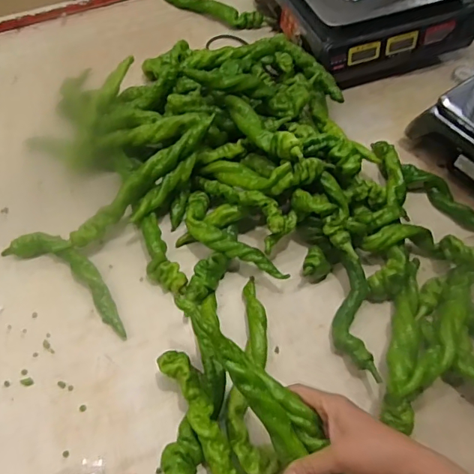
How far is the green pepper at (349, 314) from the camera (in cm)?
62.2
